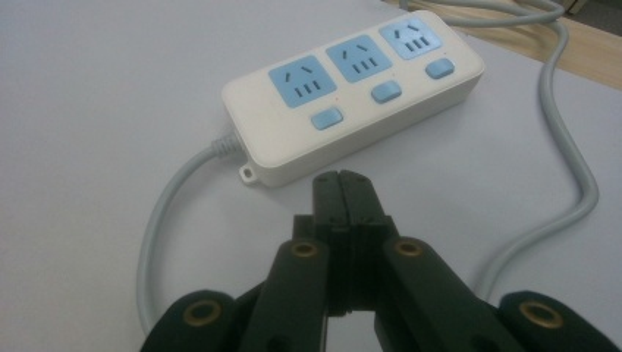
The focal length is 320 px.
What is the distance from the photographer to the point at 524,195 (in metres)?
0.200

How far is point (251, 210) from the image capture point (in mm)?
195

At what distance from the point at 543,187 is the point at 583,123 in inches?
2.53

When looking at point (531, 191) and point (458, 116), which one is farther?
point (458, 116)

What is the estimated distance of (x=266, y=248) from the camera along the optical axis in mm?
185

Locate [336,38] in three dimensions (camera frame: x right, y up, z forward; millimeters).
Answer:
(21, 112, 260)

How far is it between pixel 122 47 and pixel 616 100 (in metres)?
0.378

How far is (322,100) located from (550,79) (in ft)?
0.579

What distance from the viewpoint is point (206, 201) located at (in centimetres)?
19.8

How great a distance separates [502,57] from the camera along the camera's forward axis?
250 millimetres

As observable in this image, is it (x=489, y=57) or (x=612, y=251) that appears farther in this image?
(x=489, y=57)

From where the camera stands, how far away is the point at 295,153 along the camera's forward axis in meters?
0.180

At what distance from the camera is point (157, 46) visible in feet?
0.837

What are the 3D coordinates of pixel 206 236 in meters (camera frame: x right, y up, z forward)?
(-0.062, -0.036, 0.188)

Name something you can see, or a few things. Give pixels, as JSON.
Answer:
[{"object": "cable", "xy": [580, 182]}]

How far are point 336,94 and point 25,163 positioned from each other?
209 mm

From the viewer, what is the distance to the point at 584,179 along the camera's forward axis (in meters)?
0.198

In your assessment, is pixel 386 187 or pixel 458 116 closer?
pixel 386 187
